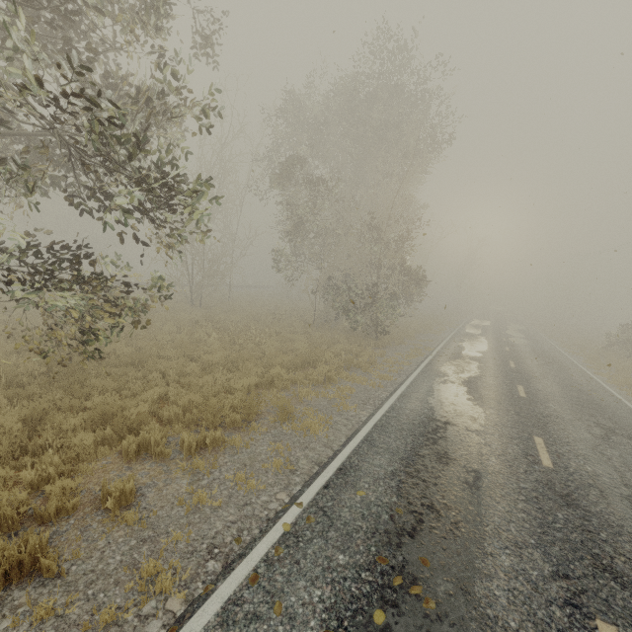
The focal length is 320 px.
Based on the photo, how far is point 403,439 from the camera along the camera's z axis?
7016mm

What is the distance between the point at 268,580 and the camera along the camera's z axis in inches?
140

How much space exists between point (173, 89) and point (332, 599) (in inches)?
325

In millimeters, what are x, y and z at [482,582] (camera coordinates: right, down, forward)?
(1956, 3129, 3715)

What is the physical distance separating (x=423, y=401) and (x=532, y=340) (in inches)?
881

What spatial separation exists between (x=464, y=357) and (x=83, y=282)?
52.5 ft

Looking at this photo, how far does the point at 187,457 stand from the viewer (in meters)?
5.86

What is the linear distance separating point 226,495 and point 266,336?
10.9 meters

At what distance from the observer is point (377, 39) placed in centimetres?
1727

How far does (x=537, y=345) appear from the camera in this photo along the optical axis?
23766 millimetres

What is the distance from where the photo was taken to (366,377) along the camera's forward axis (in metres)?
11.9

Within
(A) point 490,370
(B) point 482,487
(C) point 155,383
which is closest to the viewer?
(B) point 482,487

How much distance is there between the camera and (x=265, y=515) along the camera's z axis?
4.65 m

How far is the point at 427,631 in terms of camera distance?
3.13m

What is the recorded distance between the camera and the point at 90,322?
21.0 ft

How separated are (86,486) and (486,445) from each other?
755cm

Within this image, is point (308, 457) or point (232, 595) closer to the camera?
point (232, 595)

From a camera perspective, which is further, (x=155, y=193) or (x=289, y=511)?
(x=155, y=193)

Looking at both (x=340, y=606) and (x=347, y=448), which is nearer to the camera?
(x=340, y=606)

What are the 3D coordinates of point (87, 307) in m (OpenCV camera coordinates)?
(-4.92, -0.18, 6.80)

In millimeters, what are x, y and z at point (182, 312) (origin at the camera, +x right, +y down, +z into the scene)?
(-7999, -207, 18891)

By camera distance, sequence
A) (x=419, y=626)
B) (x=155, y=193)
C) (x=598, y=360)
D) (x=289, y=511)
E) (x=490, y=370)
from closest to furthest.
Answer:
(x=419, y=626)
(x=289, y=511)
(x=155, y=193)
(x=490, y=370)
(x=598, y=360)
